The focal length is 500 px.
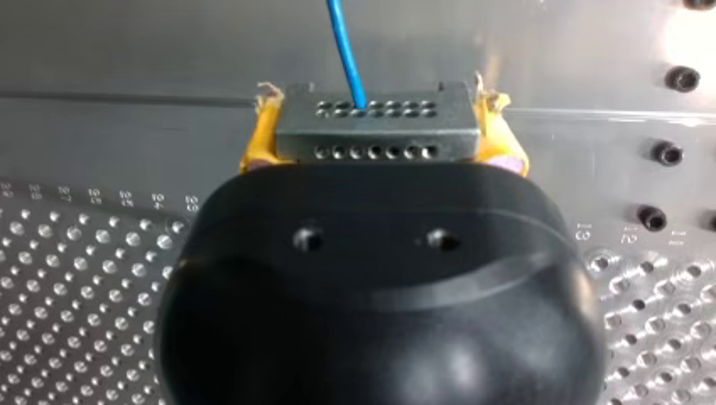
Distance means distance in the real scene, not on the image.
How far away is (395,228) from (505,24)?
6.65 inches

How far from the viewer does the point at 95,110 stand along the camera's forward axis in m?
0.275

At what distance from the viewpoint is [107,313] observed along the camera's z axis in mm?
324

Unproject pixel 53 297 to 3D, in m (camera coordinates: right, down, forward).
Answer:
(-0.198, 0.059, 0.331)

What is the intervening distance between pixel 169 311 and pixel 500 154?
8.2cm

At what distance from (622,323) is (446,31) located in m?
0.165

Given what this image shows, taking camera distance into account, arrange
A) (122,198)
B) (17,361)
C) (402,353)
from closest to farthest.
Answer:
1. (402,353)
2. (122,198)
3. (17,361)

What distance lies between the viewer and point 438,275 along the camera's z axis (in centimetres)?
7.1

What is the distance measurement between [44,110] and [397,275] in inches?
11.20

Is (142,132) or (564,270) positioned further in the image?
(142,132)

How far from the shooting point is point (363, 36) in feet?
0.756

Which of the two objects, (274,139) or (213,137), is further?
(213,137)

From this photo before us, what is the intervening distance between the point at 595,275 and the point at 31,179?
0.317 metres

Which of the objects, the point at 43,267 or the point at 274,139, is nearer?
the point at 274,139

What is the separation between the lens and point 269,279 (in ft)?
0.237

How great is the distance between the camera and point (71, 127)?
0.282 m

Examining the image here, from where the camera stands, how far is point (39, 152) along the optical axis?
293mm

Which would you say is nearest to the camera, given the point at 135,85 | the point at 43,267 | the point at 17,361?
the point at 135,85

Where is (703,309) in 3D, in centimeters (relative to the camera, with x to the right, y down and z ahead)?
(16.3, 4.8, 23.9)

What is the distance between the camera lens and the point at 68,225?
307 millimetres

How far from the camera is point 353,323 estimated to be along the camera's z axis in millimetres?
67

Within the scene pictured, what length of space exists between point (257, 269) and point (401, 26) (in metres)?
0.180

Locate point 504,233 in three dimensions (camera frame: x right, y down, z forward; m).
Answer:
(0.023, 0.004, 0.079)
